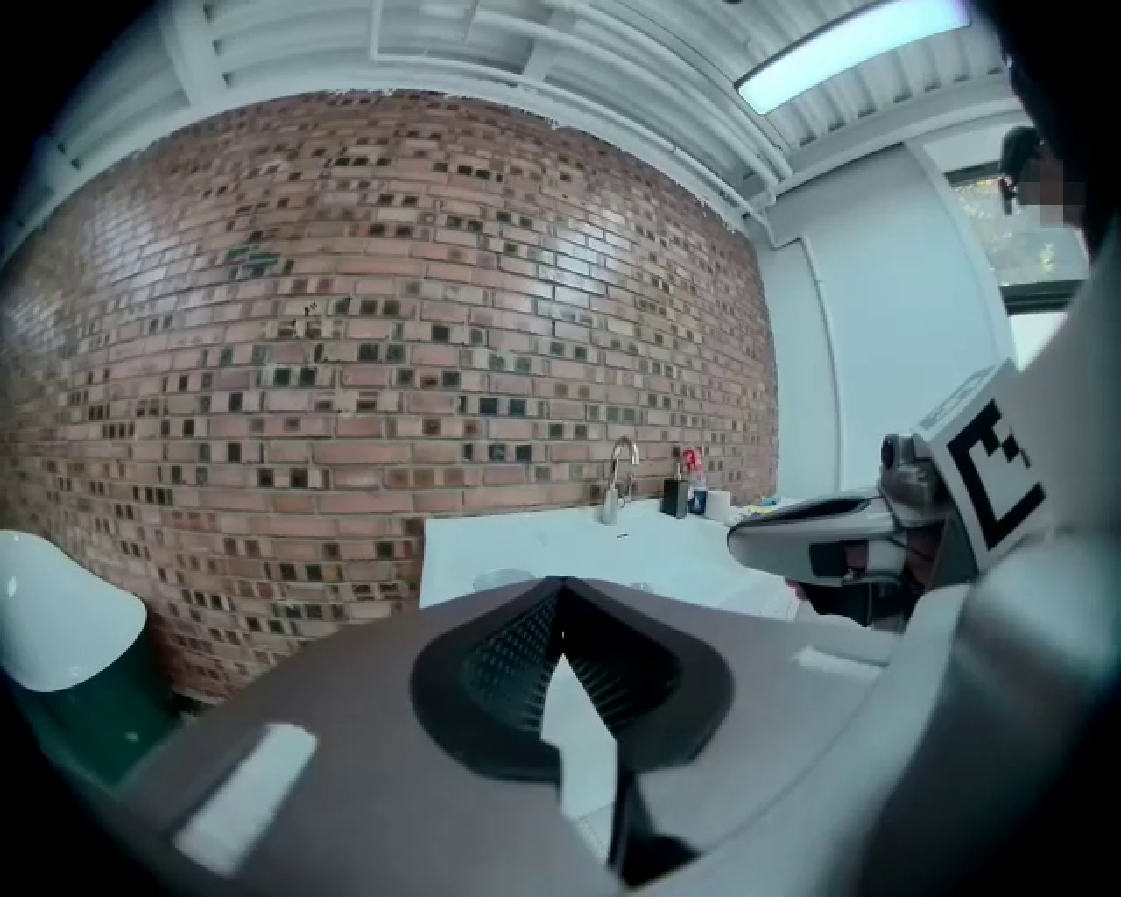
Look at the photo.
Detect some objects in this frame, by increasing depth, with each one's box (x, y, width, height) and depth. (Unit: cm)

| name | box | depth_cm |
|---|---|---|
| white sink | [420, 501, 377, 117] | 55.1 |
| chrome faucet | [601, 436, 38, 90] | 75.9 |
| white cup | [704, 489, 28, 33] | 81.3 |
| black soap dispenser | [660, 448, 28, 71] | 84.1 |

